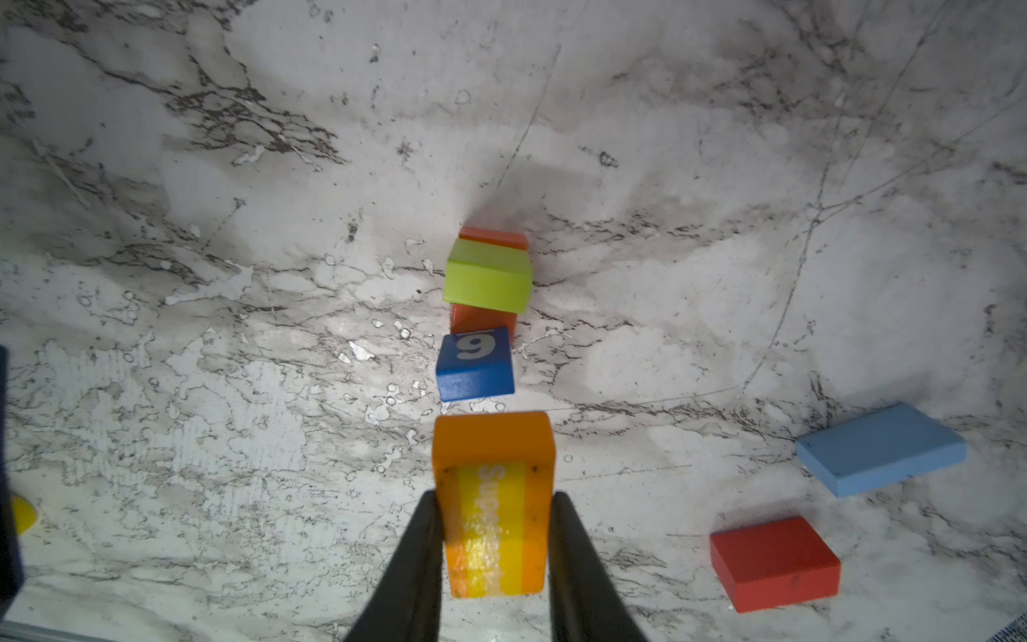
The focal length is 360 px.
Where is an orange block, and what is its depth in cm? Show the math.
Location: (493, 453)
Edge pixels: (439, 507), (550, 502)
Span in pixels = sqrt((550 - 439)^2 + (507 - 502)^2) = 111 px
Real span: about 2.7 cm
Distance = focal length * real span / span in pixels = 360 * 2.7 / 111 = 8.8 cm
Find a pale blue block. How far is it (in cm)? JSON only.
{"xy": [893, 444], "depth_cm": 18.5}
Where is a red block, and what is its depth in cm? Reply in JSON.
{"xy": [775, 565], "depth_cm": 21.4}
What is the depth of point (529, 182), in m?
0.155
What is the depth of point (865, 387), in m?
0.196
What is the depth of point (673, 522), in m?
0.234
